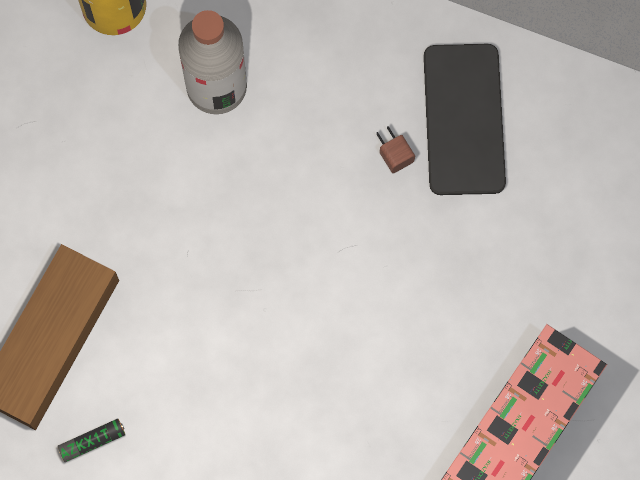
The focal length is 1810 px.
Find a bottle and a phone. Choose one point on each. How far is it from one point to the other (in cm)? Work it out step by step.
Bottle: at (213, 63), depth: about 174.3 cm
Phone: at (464, 119), depth: about 185.9 cm
Offset across the image: about 25.5 cm
Depth offset = 185.9 - 174.3 = 11.6 cm
Total distance = sqrt(offset across the image^2 + depth offset^2) = sqrt(25.5^2 + 11.6^2) = 28.0 cm
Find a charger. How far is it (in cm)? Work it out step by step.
Pixel: (396, 152)
Edges: (382, 155), (405, 141)
Size in the image = sqrt((405 - 382)^2 + (155 - 141)^2) = 27 px
Physical size: about 2.7 cm
Distance = focal length * physical size / size in the image = 1810 * 2.7 / 27 = 181.0 cm
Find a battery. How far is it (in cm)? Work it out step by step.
Pixel: (91, 440)
Edges: (60, 454), (122, 426)
Size in the image = sqrt((122 - 60)^2 + (454 - 426)^2) = 68 px
Physical size: about 6.6 cm
Distance = focal length * physical size / size in the image = 1810 * 6.6 / 68 = 175.7 cm
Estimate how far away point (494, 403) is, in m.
1.72
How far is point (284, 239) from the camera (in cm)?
183.4
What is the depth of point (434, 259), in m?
1.83
